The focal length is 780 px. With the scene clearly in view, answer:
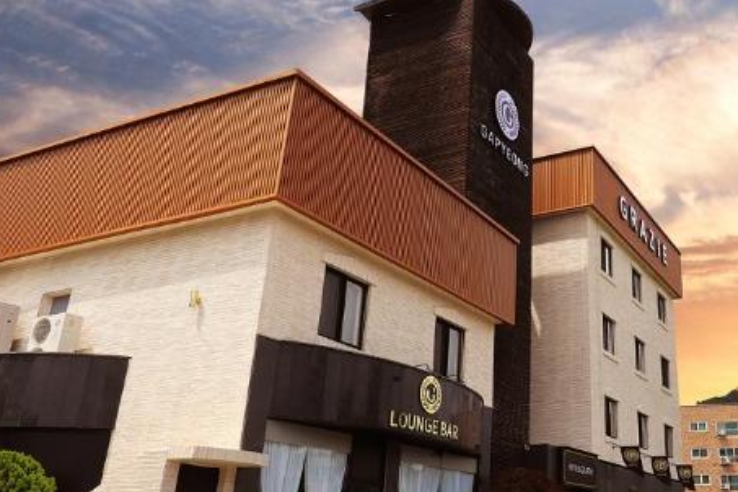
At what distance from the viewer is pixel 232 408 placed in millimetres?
16232

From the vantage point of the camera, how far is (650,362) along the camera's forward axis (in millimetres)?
34884

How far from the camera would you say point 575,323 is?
30175mm

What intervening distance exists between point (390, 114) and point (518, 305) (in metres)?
8.16

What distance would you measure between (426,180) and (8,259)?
10535 millimetres

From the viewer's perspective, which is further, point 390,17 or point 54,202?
point 390,17

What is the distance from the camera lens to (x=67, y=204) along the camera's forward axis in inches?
837

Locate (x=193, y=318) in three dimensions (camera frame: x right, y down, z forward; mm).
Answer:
(-3450, 1508, 17605)

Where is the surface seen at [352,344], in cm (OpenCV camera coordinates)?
(-24, 232, 1904)

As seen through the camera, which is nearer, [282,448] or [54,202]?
[282,448]

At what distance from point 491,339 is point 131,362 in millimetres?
10594

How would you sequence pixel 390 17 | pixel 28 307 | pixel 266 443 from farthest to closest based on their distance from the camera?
pixel 390 17, pixel 28 307, pixel 266 443

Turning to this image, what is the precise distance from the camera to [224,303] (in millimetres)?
17270

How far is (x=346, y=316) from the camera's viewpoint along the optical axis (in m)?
19.1

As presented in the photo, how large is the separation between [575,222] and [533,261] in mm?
2436

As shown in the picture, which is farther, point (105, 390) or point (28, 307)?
point (28, 307)

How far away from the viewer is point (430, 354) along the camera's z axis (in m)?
21.4

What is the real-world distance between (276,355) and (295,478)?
2620 mm

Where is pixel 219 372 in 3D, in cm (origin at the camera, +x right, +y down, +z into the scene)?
(-279, 251, 1668)

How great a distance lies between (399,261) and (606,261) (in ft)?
50.9

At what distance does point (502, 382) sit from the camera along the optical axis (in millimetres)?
25465

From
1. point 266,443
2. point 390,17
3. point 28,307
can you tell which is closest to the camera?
point 266,443

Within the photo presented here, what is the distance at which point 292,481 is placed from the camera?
16911 mm
